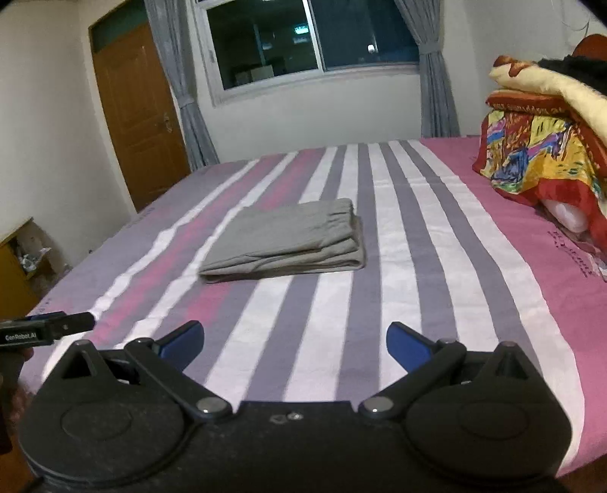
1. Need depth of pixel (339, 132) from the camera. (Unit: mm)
1911 millimetres
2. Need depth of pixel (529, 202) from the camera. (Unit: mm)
502 millimetres
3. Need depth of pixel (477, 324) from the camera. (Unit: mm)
297 millimetres
